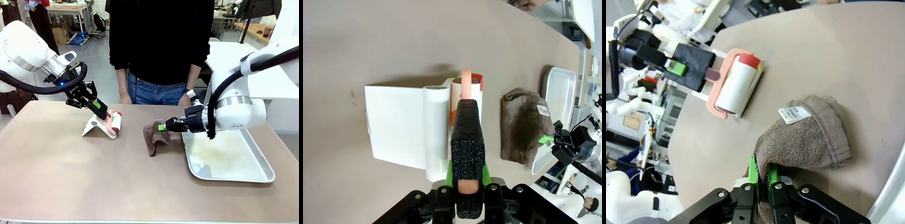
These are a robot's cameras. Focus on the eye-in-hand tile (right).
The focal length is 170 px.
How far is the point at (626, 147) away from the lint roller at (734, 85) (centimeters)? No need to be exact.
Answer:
roughly 579 cm
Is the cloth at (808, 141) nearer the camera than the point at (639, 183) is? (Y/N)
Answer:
Y
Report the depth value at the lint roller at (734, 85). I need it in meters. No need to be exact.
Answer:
roughly 0.31 m
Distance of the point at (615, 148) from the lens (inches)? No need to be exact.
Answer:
roughly 153 in
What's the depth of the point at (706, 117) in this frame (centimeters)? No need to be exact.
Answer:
roughly 48 cm
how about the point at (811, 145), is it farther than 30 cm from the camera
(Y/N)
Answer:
N
